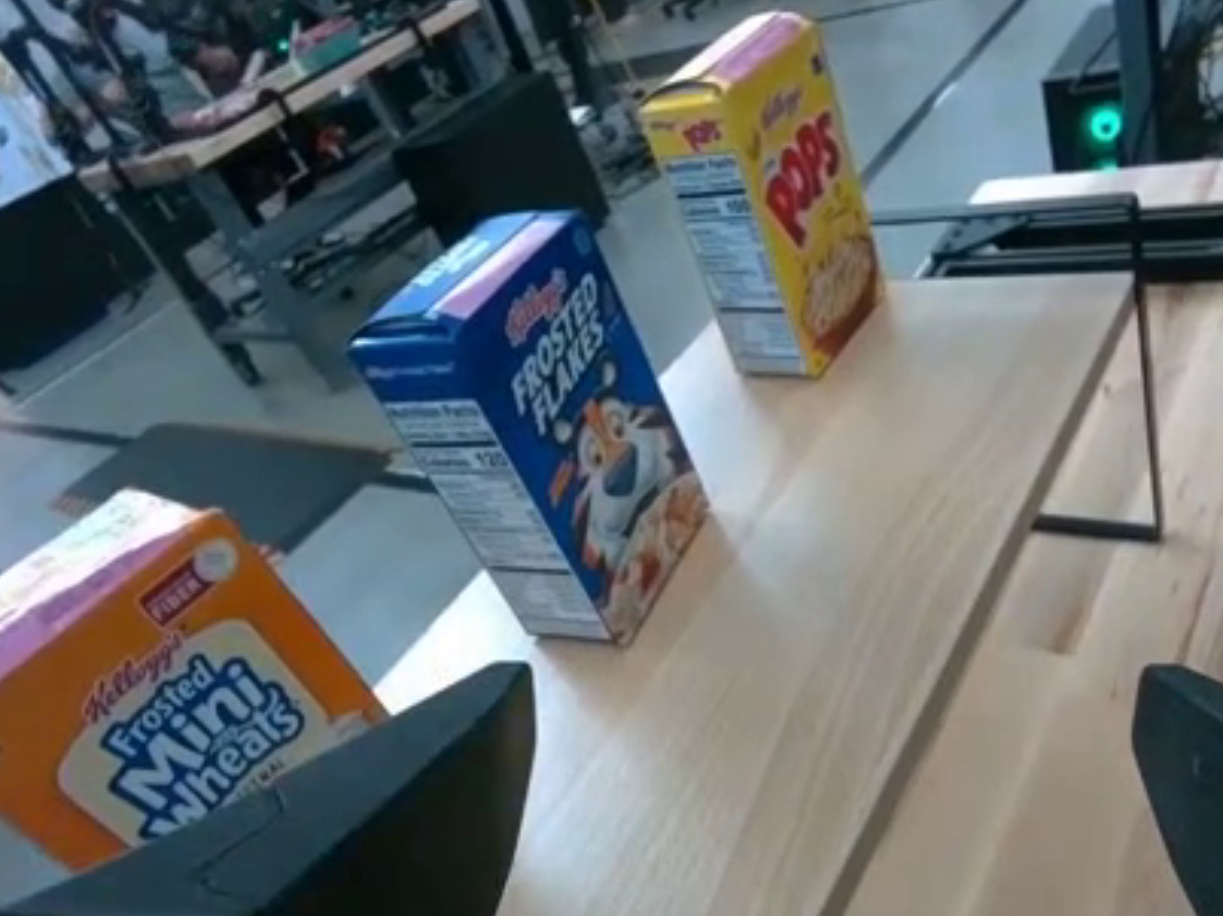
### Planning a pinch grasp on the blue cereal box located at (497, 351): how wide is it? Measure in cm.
roughly 8.0 centimetres

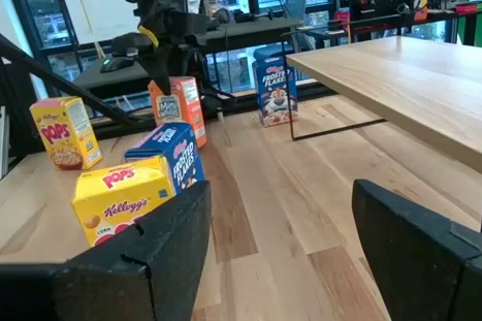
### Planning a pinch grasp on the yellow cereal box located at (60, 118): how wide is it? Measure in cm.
roughly 8.4 centimetres

